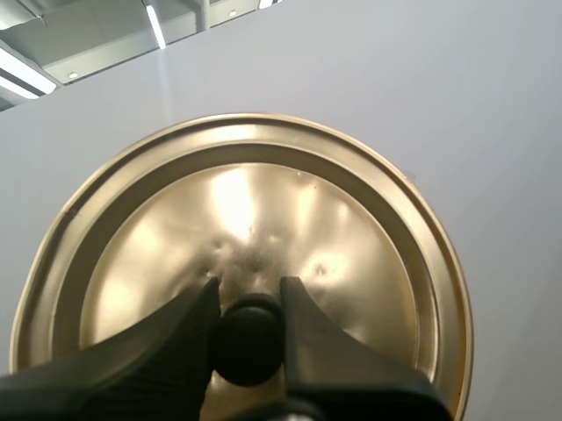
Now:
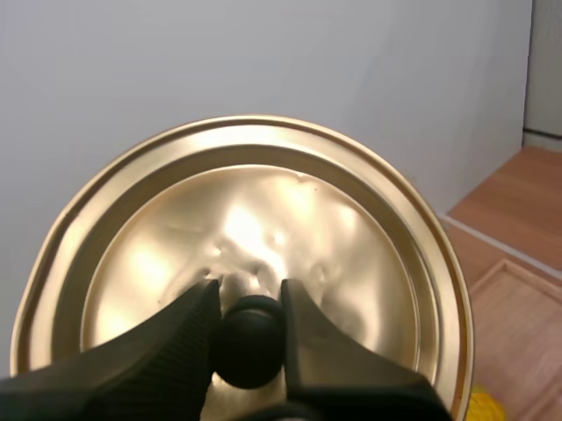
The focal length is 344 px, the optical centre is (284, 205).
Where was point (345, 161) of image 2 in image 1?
moved
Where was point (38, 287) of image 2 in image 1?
moved
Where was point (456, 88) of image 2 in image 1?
out of view
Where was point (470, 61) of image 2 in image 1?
out of view
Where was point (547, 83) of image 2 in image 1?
out of view
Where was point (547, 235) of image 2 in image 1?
out of view
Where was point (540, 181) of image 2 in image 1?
out of view
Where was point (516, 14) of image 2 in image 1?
out of view
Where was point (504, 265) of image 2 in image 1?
out of view
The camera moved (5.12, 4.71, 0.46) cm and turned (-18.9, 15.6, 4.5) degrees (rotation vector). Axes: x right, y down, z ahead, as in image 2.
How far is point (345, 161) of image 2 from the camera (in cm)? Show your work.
In image 1: it moved, so can't triangulate
Depth ≈ 14.0 cm
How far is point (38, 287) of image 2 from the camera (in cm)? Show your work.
In image 1: it moved, so can't triangulate
Depth ≈ 13.2 cm
